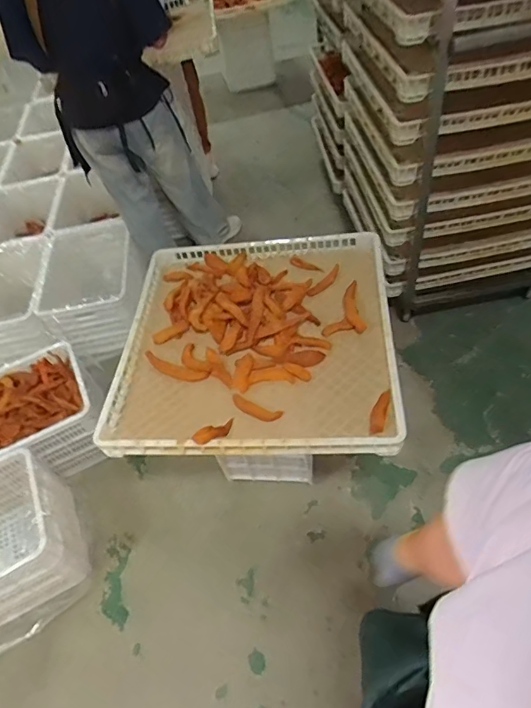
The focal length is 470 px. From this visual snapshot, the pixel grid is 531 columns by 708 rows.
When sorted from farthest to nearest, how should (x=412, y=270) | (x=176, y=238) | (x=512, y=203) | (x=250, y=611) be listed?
(x=176, y=238)
(x=412, y=270)
(x=512, y=203)
(x=250, y=611)

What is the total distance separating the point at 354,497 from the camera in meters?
1.497

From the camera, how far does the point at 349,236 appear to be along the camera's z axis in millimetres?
1363

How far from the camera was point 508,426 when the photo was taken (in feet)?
5.050

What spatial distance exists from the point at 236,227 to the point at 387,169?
1.029 m

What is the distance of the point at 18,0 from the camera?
1.400 meters

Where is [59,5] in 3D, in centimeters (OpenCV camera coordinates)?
(-58.1, -98.5, 133.8)

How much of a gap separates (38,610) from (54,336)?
3.137 ft

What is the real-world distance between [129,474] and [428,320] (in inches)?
48.98

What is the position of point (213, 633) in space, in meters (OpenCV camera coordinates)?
(-0.142, 0.773, 1.310)

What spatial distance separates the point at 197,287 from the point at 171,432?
435 mm

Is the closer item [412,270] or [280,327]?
[280,327]

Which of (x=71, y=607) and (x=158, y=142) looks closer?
(x=71, y=607)

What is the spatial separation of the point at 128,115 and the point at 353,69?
77.4 cm

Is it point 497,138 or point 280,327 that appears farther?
point 497,138

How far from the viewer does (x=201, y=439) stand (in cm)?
103.5

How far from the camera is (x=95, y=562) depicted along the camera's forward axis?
1460 mm

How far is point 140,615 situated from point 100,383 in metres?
0.803

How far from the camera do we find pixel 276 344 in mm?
1190

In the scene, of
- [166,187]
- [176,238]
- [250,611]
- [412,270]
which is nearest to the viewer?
[250,611]

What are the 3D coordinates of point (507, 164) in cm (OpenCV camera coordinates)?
(69.9, -54.7, 137.0)

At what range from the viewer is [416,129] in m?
1.244

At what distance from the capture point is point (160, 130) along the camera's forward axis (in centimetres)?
171.4
